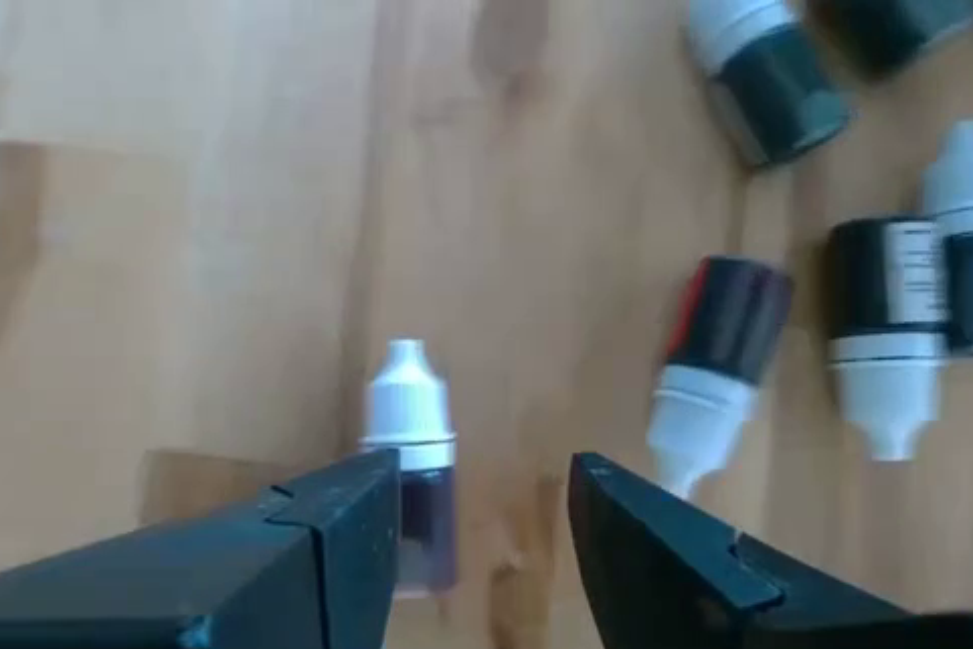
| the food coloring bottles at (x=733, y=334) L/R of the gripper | right |
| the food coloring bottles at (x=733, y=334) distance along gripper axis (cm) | 2.4 |
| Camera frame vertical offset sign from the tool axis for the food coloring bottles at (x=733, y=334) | up |
